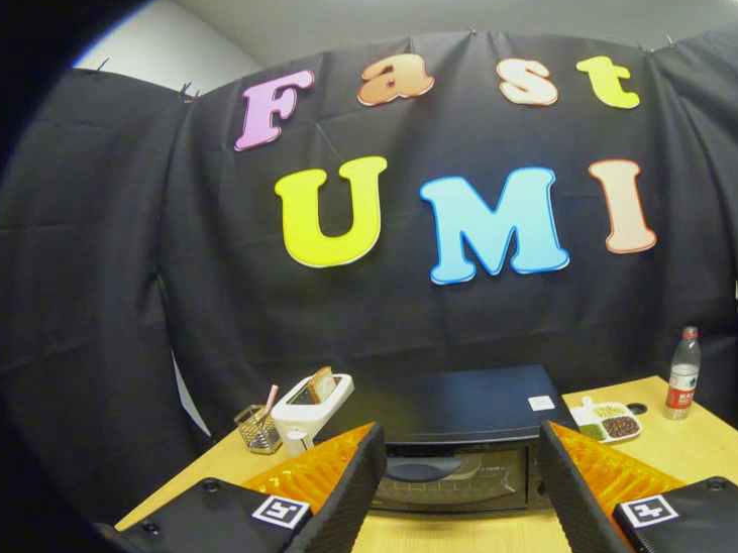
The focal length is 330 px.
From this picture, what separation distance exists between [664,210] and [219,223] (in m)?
1.398

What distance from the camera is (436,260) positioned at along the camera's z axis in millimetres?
820

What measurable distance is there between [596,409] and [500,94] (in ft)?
3.330

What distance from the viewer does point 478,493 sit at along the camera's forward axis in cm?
31.8

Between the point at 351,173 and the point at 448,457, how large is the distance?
81.6cm

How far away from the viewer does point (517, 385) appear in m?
0.430

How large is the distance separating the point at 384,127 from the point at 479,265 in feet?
1.773

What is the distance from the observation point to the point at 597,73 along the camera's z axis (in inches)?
27.16

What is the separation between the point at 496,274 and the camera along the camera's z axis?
2.569 feet

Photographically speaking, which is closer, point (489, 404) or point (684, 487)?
point (684, 487)

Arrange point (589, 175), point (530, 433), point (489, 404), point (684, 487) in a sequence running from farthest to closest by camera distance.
point (589, 175)
point (489, 404)
point (530, 433)
point (684, 487)

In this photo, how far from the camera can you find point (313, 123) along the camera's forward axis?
0.922m

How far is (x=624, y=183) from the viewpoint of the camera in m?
0.681

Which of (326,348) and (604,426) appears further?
(326,348)

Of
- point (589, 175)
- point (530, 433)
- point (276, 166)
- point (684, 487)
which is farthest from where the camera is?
point (276, 166)

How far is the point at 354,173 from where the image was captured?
0.878 metres

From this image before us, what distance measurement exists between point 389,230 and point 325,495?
804 mm

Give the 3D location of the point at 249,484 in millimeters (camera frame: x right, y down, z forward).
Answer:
(-50, 79, 85)

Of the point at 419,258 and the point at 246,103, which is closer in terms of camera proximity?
the point at 419,258

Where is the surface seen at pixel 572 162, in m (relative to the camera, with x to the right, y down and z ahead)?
(0.538, -0.384, 0.728)

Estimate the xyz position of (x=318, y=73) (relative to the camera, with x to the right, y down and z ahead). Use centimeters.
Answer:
(-25.7, -82.1, 93.5)

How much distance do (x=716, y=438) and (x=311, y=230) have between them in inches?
43.70

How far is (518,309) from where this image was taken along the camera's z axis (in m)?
0.768
